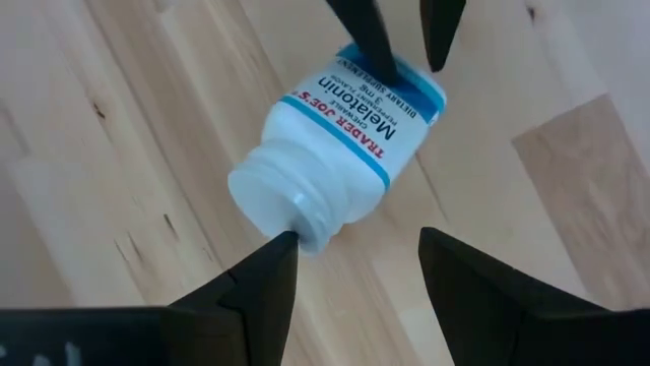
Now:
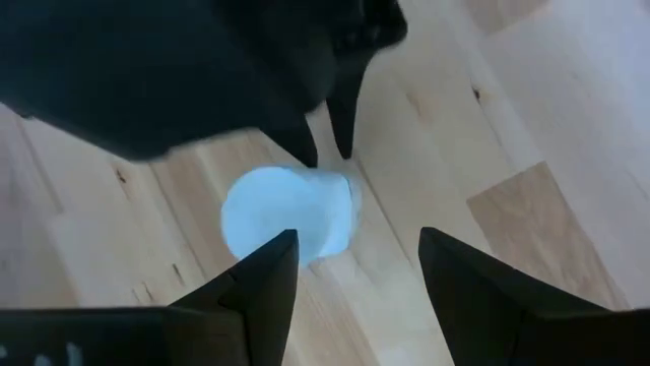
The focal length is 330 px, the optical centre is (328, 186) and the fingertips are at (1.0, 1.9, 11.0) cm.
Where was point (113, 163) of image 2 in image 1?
[88, 92]
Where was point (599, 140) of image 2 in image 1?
out of view
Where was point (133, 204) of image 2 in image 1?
[114, 143]
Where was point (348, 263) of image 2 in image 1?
[376, 219]
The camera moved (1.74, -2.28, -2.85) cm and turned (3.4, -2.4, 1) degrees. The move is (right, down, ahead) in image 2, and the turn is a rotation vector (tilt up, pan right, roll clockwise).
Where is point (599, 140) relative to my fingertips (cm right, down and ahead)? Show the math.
Match in image 1: out of view, so can't triangulate
Depth ≈ 17.0 cm
Right of the camera ≈ 14.2 cm
Down from the camera ≈ -2.4 cm
Offset = (right, down, depth) − fingertips = (14.2, -2.4, 17.0) − (1.0, 1.9, 11.0) = (13.2, -4.3, 6.0) cm
Between the fingers? no
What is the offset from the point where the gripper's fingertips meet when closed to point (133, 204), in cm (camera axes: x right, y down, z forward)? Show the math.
Match in image 1: (114, 143)
Lens distortion: small
Corrected for the turn = (114, 143) rotated by (-3.4, 2.4, -1) degrees = (134, 167)
Shift in y = 167 − 204 = -37 px
Pixels from centre = 167 − 186 = -19 px
Depth = (focal length × move down − pixels from centre × move ahead) / shift = (330 × (-2.28) − (-19) × (-2.85)) / (-37) = (-752.4 − 54.15) / (-37) = -806.55 / (-37) = 21.8 cm
Right of the camera = (x − centre x) × depth / focal length = (133 − 328) × 21.8 / 330 = -12.9 cm
Down from the camera = (y − centre y) × depth / focal length = (204 − 186) × 21.8 / 330 = 1.2 cm
Offset = (right, down, depth) − fingertips = (-12.9, 1.2, 21.8) − (1.0, 1.9, 11.0) = (-13.9, -0.7, 10.8) cm
Between the fingers? no
